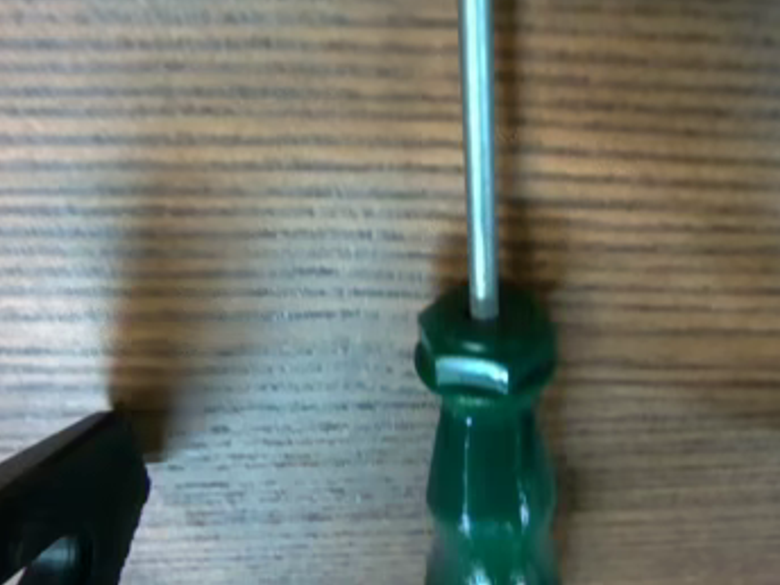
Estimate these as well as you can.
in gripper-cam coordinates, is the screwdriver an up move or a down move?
up
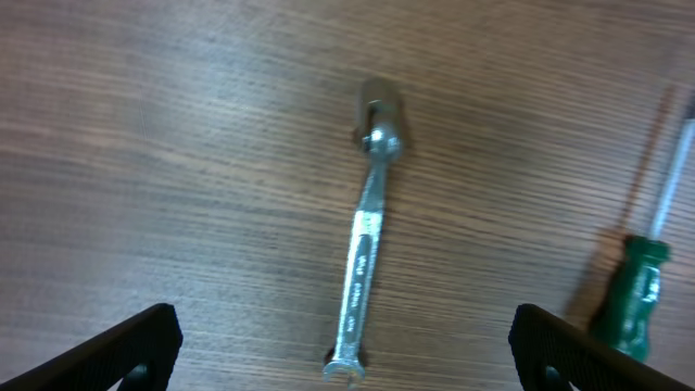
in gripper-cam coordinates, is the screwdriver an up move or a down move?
down
